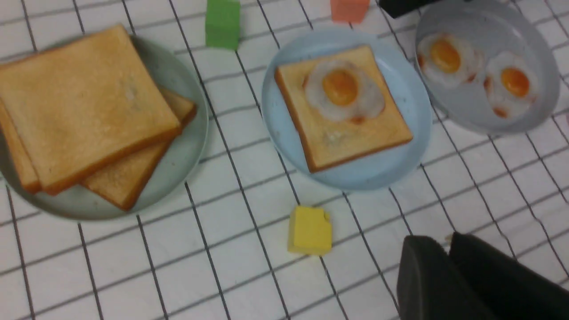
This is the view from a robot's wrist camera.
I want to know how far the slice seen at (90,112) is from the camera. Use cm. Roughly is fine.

35 centimeters.

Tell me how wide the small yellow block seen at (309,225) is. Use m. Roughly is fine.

0.04 meters.

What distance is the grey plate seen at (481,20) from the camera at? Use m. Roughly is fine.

0.52 meters.

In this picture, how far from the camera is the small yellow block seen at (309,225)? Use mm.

352 millimeters.

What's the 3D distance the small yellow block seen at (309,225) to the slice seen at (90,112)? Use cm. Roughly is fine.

21 centimeters.

